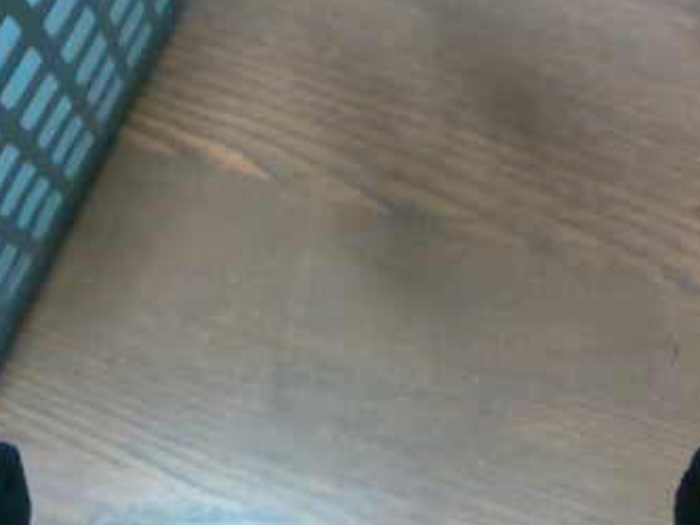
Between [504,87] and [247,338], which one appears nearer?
[247,338]

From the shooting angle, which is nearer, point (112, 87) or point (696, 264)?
point (112, 87)

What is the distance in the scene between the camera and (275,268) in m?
0.409

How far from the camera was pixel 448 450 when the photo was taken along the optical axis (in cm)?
38.4

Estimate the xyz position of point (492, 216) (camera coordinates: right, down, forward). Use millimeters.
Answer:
(87, -28, 417)

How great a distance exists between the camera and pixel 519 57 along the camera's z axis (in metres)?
0.443

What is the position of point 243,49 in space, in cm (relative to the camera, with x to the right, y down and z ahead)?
(-7.0, -14.0, 44.5)

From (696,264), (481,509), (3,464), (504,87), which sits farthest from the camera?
(504,87)

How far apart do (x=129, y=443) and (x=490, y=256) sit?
23.4 centimetres

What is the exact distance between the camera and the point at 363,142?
42.9 centimetres

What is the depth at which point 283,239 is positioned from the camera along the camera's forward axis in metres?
0.414

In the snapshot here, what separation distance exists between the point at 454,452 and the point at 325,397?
7.8 centimetres

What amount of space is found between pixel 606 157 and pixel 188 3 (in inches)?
11.45

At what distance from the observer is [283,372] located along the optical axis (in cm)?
39.5

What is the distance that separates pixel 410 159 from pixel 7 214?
0.229 metres

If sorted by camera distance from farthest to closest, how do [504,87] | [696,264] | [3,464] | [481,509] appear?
[504,87], [696,264], [481,509], [3,464]

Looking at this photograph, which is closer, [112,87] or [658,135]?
[112,87]

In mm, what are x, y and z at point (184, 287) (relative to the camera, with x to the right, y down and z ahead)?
(-98, 15, 406)

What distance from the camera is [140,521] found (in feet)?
1.230

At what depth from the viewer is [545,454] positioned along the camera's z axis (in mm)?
384

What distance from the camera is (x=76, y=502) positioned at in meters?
0.377

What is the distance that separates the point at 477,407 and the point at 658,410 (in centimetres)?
10.3

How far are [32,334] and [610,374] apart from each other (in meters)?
0.335
